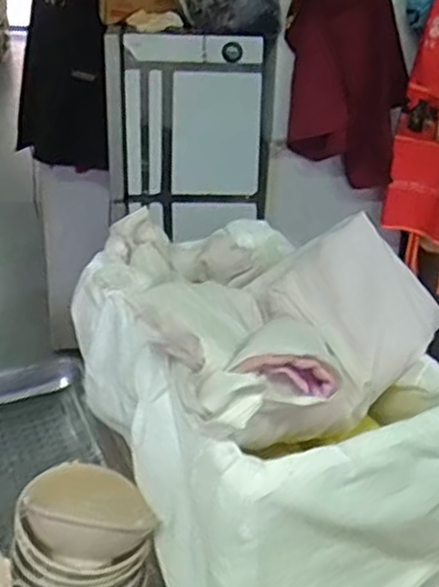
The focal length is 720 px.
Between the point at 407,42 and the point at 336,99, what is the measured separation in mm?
246

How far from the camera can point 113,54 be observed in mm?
1804

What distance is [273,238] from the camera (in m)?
1.187

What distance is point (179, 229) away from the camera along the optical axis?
2097 mm

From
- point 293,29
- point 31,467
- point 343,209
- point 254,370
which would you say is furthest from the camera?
point 343,209

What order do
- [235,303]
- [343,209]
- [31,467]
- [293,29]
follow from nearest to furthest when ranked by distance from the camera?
[235,303]
[31,467]
[293,29]
[343,209]

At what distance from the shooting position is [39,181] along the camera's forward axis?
96.93 inches

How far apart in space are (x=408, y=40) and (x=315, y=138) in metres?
0.361

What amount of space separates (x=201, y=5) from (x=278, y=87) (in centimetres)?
29.3

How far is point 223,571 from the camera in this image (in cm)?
73.0

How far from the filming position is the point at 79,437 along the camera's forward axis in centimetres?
115.7

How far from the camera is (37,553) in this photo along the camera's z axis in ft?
2.616

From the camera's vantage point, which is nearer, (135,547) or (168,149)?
(135,547)

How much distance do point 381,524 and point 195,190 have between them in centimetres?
139.4

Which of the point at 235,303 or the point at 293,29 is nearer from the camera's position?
the point at 235,303

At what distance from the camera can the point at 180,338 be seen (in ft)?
2.452

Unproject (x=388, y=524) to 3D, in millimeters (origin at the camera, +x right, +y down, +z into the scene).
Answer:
(179, 242, 786)

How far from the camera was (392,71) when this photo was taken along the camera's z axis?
1.881 metres

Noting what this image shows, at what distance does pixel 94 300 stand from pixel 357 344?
402 mm

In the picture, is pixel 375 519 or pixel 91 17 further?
pixel 91 17

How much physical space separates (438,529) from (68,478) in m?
0.434

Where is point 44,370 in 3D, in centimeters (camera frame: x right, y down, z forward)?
(-29.7, 12.8, 126.1)

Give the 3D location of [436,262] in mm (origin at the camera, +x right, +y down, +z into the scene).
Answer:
(661, -93, 2174)
